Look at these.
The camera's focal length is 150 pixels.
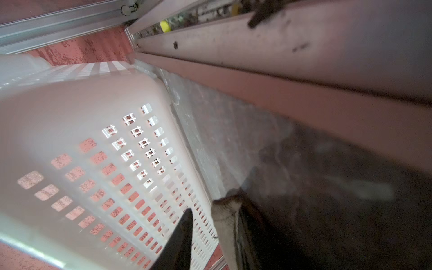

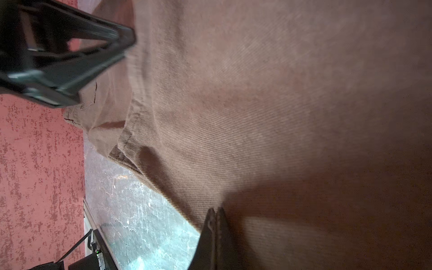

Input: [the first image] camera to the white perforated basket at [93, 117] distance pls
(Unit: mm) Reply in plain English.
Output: That's 93mm.
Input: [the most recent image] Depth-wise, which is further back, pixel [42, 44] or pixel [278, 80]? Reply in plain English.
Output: It's pixel [42, 44].
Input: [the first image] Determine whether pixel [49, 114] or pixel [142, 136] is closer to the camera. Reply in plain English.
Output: The closer one is pixel [49, 114].
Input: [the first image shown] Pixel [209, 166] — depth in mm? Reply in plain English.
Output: It's roughly 134mm from the lens.
